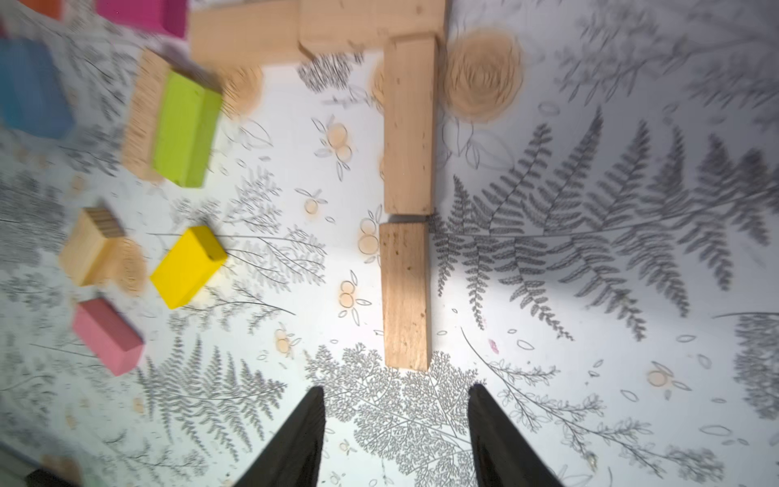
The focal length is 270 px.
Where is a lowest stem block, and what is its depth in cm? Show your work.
Position in the image: (406, 295)
Edge pixels: (403, 222), (408, 368)
Size in the image = √((408 - 403)² + (368 - 222)²) = 146 px
Physical size ≈ 7.5 cm
Distance from the camera = focal length × physical size / size in the image = 270 × 7.5 / 146 = 13.9 cm
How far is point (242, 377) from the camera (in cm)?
20.7
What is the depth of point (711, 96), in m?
0.111
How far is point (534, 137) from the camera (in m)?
0.131
